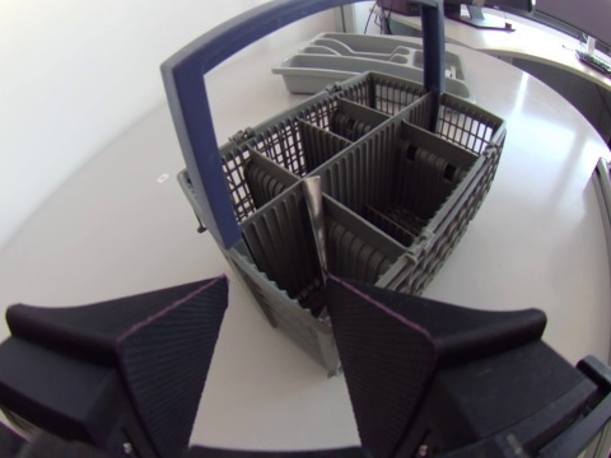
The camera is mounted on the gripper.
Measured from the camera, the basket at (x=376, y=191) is 26.7 cm away.
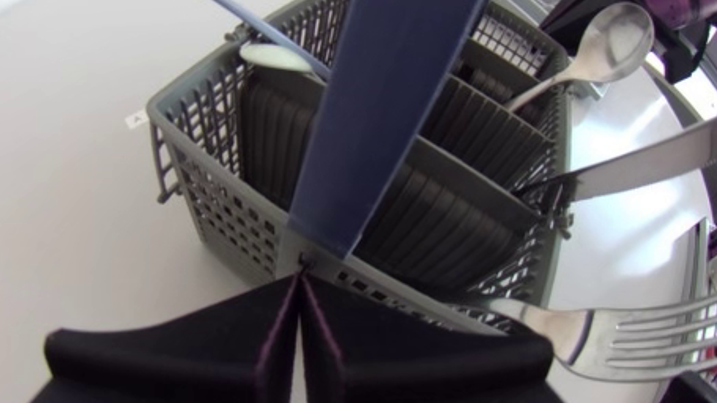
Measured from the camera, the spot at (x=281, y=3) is 35.3 cm away.
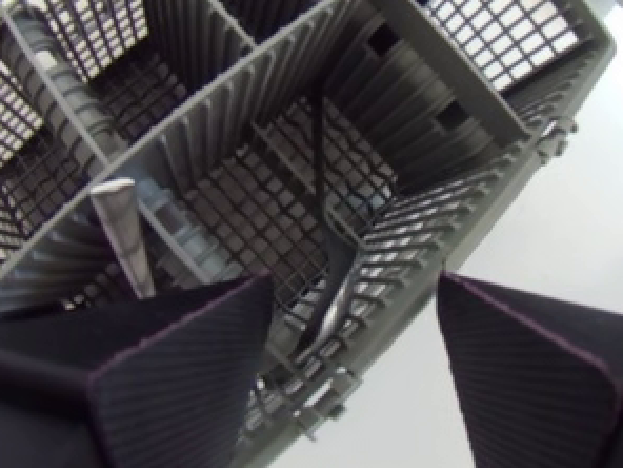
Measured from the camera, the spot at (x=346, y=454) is 23.0 cm away.
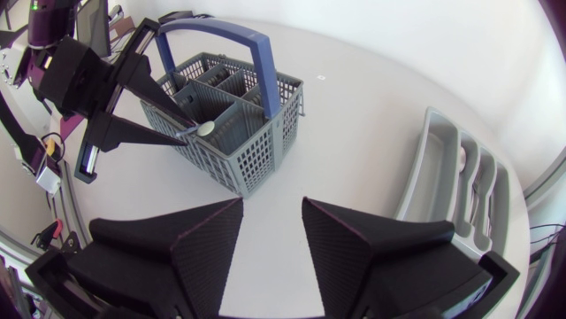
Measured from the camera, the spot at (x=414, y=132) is 35.3 cm away.
